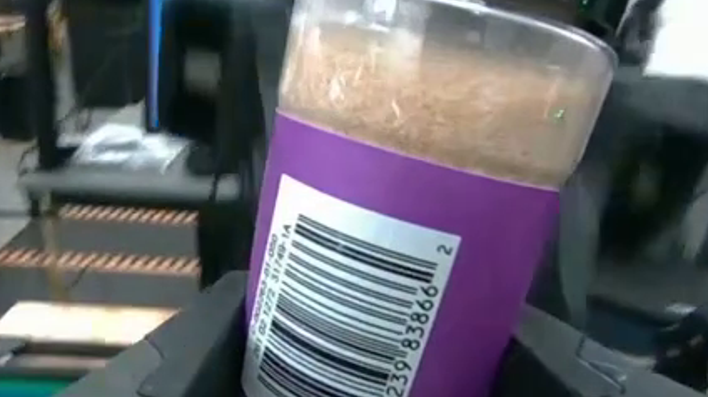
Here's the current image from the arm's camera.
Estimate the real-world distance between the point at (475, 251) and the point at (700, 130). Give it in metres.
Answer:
Somewhere around 0.156 m.
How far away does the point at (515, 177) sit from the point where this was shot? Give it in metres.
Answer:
Looks like 0.067 m.
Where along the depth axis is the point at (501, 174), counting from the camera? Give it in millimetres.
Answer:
It's 66 mm away.
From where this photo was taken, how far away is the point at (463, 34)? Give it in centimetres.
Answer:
6.2 cm or so.
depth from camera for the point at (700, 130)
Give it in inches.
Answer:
The camera is 7.3 in from the point at (700, 130).
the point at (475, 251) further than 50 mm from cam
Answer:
Yes
